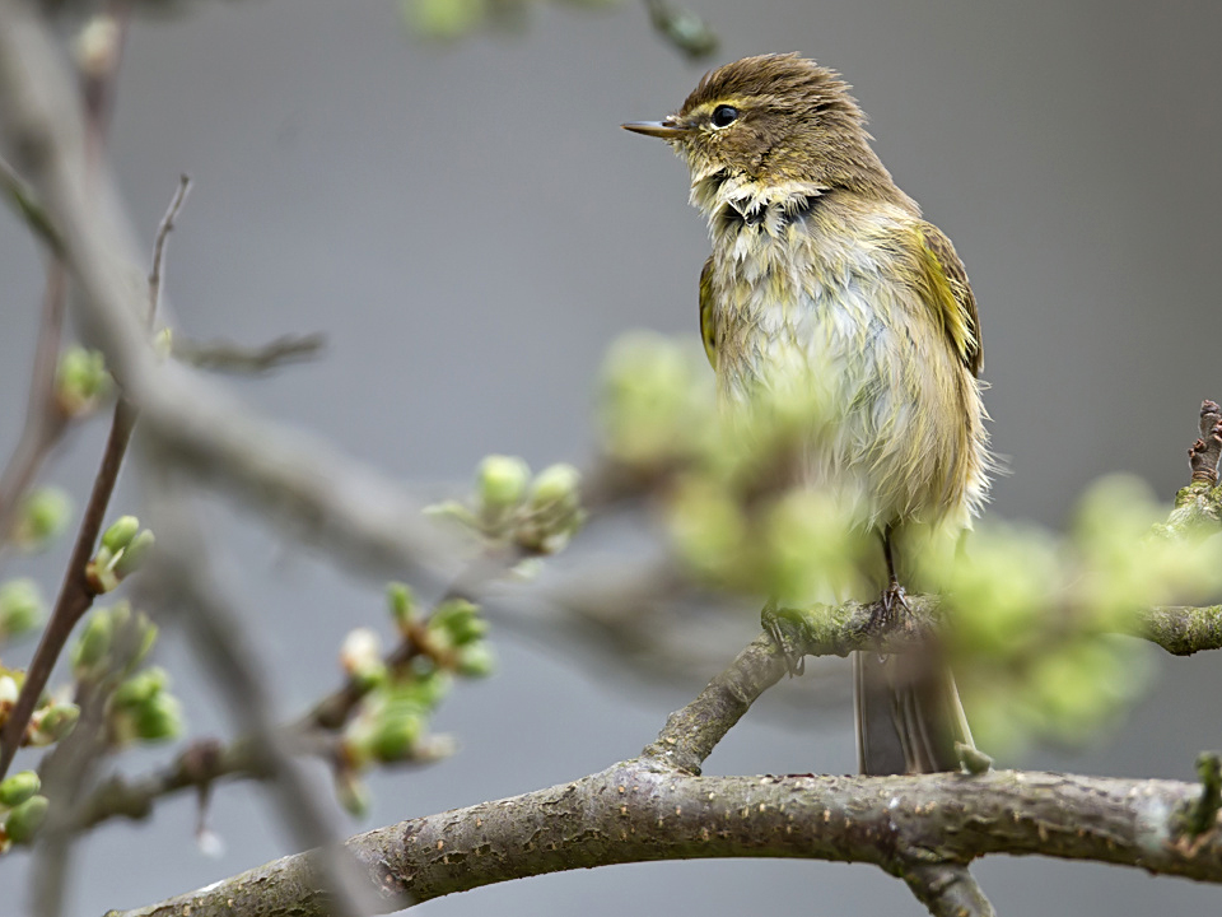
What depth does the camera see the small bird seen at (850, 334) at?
Relative to the camera, the small bird seen at (850, 334) sits at a depth of 296 mm.
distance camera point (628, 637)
The depth at point (628, 637) is 137 mm.
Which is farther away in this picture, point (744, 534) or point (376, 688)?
Ranking point (744, 534) and point (376, 688) by depth, the farther comes out as point (376, 688).
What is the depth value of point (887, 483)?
The estimated depth of point (887, 483) from the camera is 303 mm.
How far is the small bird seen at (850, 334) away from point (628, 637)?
Taking depth into account, the small bird seen at (850, 334) and point (628, 637) are 163 mm apart.
